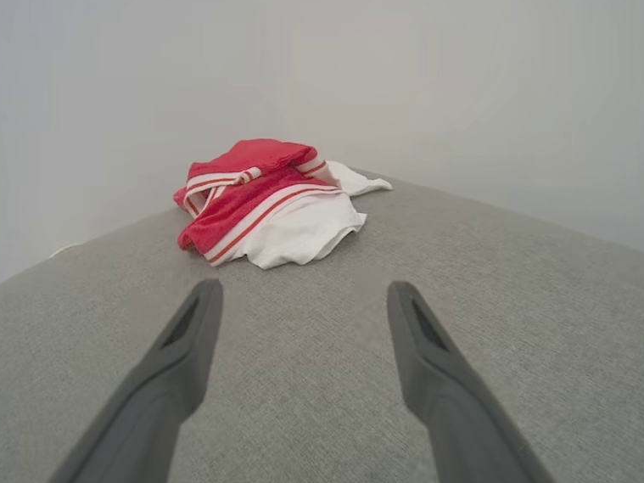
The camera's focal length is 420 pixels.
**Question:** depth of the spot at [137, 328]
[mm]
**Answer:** 306 millimetres

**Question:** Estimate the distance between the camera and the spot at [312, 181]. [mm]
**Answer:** 419 millimetres

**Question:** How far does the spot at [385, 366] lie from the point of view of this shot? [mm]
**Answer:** 255 millimetres

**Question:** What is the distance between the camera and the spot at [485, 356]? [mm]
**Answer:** 256 millimetres

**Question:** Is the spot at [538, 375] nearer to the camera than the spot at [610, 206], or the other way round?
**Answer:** The spot at [538, 375]

